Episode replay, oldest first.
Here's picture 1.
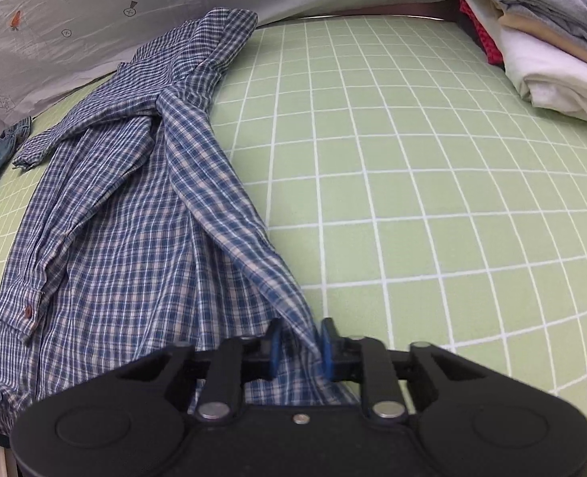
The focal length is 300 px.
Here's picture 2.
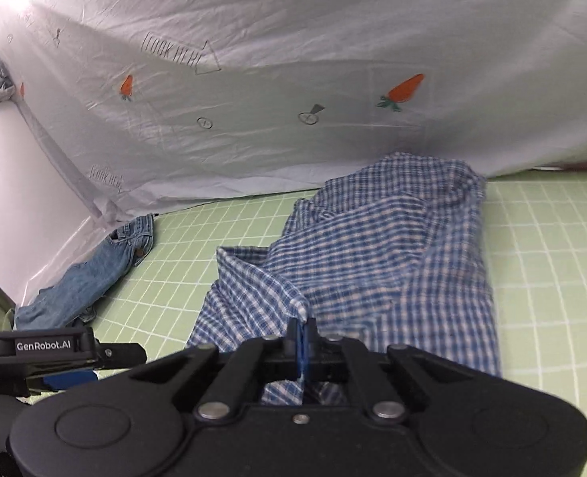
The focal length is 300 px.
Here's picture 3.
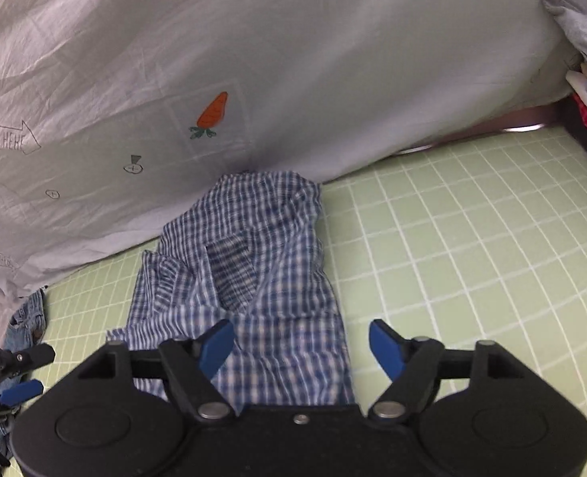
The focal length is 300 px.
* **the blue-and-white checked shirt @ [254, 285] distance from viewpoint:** 290 mm
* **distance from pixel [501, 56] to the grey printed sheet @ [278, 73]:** 279 mm
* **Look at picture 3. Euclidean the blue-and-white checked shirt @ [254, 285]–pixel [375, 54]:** 272 mm
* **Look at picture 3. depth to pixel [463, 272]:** 243 mm
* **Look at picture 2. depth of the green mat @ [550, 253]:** 244 mm
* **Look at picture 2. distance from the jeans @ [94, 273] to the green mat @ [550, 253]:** 773 mm
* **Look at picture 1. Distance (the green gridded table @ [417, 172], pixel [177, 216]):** 206 mm
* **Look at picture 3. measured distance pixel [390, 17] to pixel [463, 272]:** 260 mm
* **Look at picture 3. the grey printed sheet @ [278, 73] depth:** 277 mm
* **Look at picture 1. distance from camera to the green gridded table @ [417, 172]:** 230 mm
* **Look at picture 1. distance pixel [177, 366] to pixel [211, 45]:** 403 mm
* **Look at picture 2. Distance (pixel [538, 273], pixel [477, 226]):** 91 mm
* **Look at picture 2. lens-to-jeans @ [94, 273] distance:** 529 mm
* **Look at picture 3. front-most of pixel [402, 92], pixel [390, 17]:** Pixel [390, 17]
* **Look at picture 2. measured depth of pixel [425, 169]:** 344 mm
